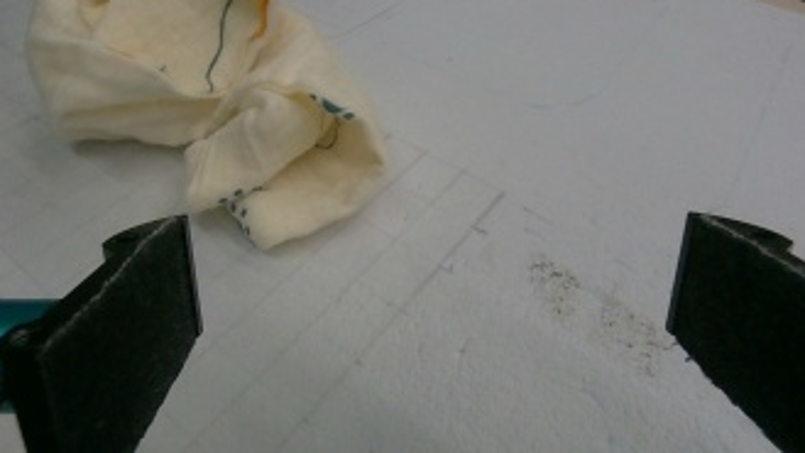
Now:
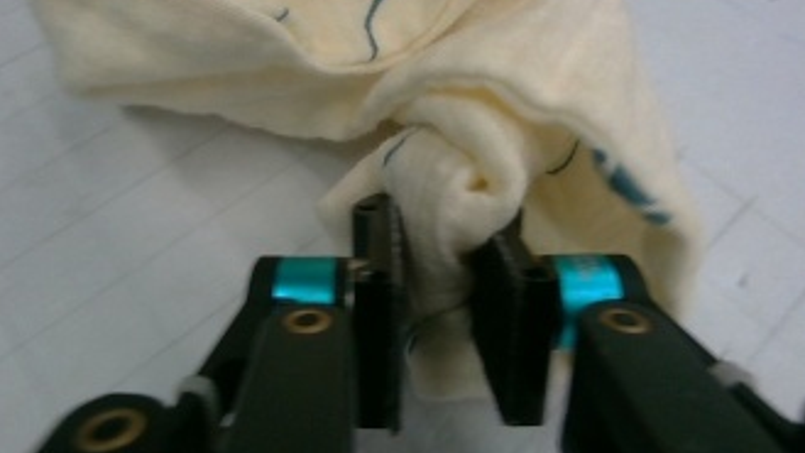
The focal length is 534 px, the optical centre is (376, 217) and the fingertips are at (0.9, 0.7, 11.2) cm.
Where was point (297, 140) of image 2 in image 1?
[179, 148]
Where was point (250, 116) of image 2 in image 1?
[152, 134]
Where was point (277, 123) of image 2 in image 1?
[168, 137]
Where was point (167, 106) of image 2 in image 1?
[105, 132]
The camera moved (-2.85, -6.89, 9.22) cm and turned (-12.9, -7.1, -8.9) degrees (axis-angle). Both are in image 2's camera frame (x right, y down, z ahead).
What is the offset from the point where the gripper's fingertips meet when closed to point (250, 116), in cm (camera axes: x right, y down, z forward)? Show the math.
Match in image 1: (152, 134)
Lens distortion: small
With the camera's turn undone = (152, 134) rotated by (12.9, 7.1, 8.9) degrees = (239, -19)
Shift in y = -19 - 116 = -135 px
Pixels from centre = -19 - 217 = -236 px
Depth = (focal length · move down - pixels from centre · move ahead) / shift = (534 · (-6.89) - (-236) · 9.22) / (-135) = (-3679.26 - (-2175.92)) / (-135) = -1503.34 / (-135) = 11.1 cm
Right of the camera = (x - centre x) · depth / focal length = (250 - 376) · 11.1 / 534 = -2.6 cm
Down from the camera = (y - centre y) · depth / focal length = (116 - 217) · 11.1 / 534 = -2.1 cm
From the fingertips = (right, down, depth) - fingertips = (-2.6, -2.1, 11.1) - (0.9, 0.7, 11.2) = (-3.5, -2.8, -0.1) cm
If I closed now, would that point be between the fingertips? no
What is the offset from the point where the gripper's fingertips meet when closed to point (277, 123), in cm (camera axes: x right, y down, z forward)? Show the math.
Match in image 1: (168, 137)
Lens distortion: small
With the camera's turn undone = (168, 137) rotated by (12.9, 7.1, 8.9) degrees = (254, -14)
Shift in y = -14 - 123 = -137 px
Pixels from centre = -14 - 217 = -231 px
Depth = (focal length · move down - pixels from centre · move ahead) / shift = (534 · (-6.89) - (-231) · 9.22) / (-137) = (-3679.26 - (-2129.82)) / (-137) = -1549.44 / (-137) = 11.3 cm
Right of the camera = (x - centre x) · depth / focal length = (277 - 376) · 11.3 / 534 = -2.1 cm
Down from the camera = (y - centre y) · depth / focal length = (123 - 217) · 11.3 / 534 = -2.0 cm
From the fingertips = (right, down, depth) - fingertips = (-2.1, -2.0, 11.3) - (0.9, 0.7, 11.2) = (-3.0, -2.7, 0.1) cm
If I closed now, would that point be between the fingertips? no
